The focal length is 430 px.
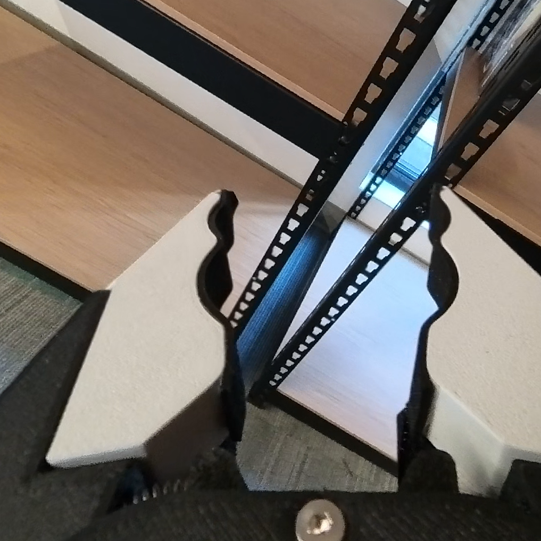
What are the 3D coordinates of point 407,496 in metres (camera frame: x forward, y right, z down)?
(0.054, 0.017, 0.028)

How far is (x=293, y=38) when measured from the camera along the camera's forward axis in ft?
1.695

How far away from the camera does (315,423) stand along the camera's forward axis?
91.4cm

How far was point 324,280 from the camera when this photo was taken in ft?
3.600

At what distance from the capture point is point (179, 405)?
0.073 meters

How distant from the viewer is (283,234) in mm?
607

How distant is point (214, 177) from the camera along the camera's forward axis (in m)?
1.166

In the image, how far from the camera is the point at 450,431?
6.8 centimetres

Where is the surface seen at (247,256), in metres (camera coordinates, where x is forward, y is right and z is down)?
(1.048, -0.044, -0.041)

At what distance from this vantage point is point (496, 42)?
77.8 centimetres

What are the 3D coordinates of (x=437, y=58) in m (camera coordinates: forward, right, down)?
(0.888, 0.383, -0.485)

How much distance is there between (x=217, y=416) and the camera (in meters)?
0.077
